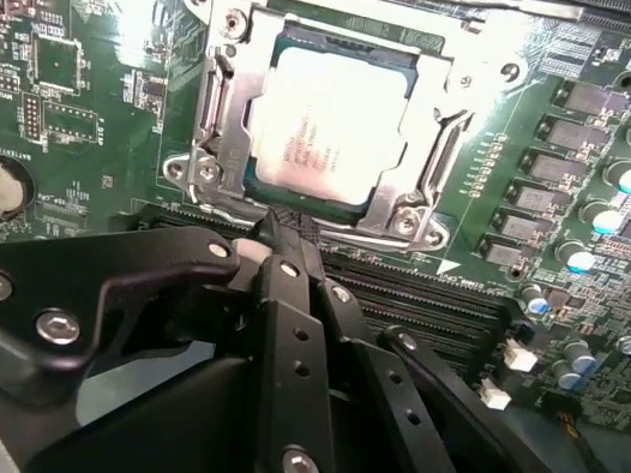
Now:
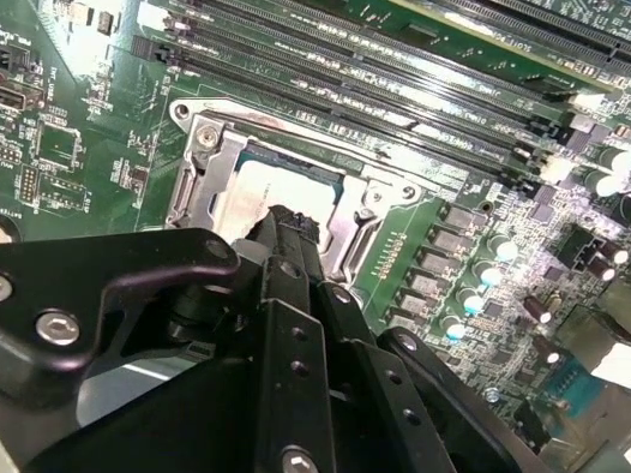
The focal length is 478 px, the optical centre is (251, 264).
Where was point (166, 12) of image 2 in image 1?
out of view
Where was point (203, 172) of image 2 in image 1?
[231, 73]
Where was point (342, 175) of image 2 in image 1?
[415, 56]
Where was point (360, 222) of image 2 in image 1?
[442, 121]
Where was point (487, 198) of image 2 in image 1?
[629, 68]
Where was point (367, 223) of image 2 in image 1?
[452, 122]
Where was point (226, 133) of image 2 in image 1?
[256, 15]
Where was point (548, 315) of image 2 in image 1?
out of view
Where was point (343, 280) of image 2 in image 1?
[422, 203]
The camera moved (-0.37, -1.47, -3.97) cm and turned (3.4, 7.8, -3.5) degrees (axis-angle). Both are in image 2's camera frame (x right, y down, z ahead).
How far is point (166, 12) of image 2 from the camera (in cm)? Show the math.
Same point in image 1: out of view, so can't triangulate
Depth ≈ 15.6 cm
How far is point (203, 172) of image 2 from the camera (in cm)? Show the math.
Same point in image 1: (231, 73)
Lens distortion: small
With the camera's turn undone = (231, 73) rotated by (-3.4, -7.8, 3.5) degrees = (177, 100)
Shift in y = 100 - 172 = -72 px
Pixels from centre = 100 - 264 = -164 px
Depth = (focal length × move down - pixels from centre × move ahead) / shift = (478 × (-1.47) - (-164) × (-3.97)) / (-72) = (-702.66 - 651.08) / (-72) = -1353.74 / (-72) = 18.8 cm
